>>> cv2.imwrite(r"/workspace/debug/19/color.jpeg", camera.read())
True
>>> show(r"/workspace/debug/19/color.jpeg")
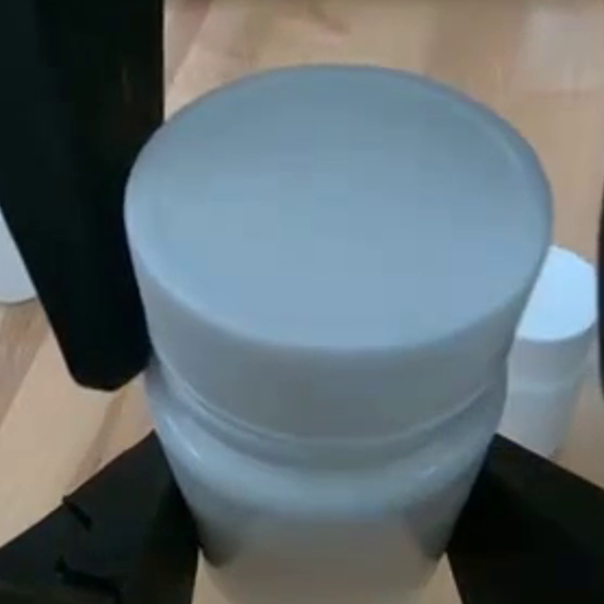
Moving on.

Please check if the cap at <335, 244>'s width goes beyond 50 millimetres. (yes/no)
No.
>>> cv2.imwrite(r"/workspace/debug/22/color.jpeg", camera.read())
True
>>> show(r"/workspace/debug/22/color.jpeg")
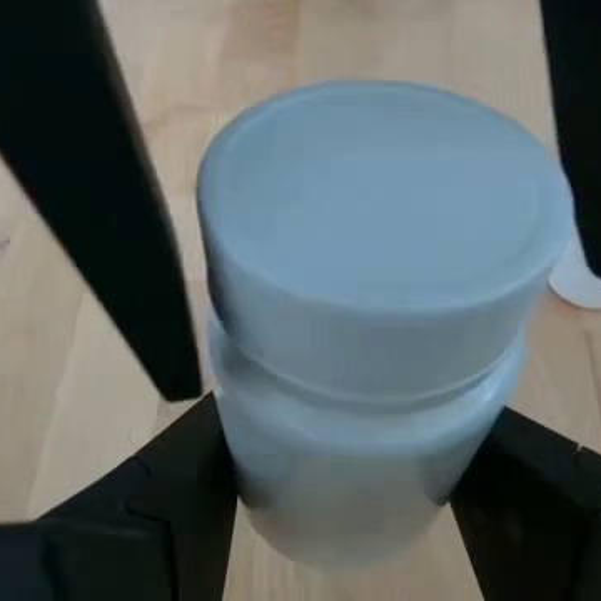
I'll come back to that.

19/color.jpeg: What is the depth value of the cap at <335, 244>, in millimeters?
Approximately 56 millimetres.
